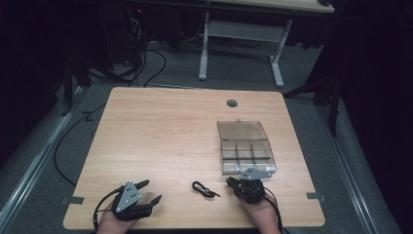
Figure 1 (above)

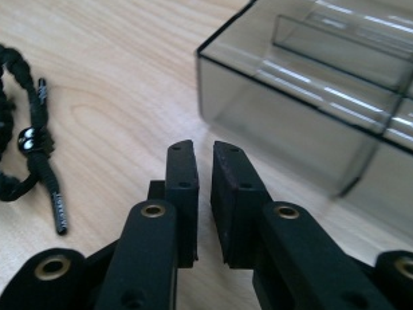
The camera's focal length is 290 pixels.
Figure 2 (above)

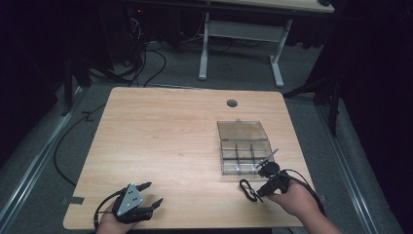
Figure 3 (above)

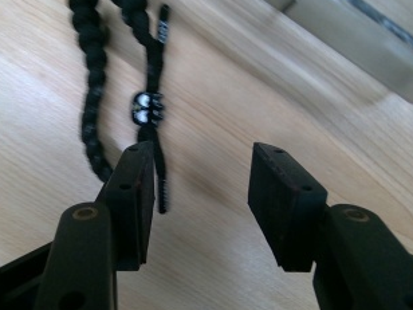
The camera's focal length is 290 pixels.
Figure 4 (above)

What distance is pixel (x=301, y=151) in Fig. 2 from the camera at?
It's 111 millimetres away.
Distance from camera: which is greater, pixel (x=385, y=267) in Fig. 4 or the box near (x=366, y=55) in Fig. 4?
Probably the box near (x=366, y=55) in Fig. 4.
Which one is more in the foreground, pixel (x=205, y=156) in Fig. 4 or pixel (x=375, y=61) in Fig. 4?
Pixel (x=375, y=61) in Fig. 4 is nearer.
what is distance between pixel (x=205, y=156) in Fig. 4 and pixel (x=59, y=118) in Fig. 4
The distance is about 66 millimetres.
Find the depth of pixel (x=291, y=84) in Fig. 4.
It's roughly 125 millimetres from the lens.
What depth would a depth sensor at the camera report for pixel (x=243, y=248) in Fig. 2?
That's 78 millimetres.
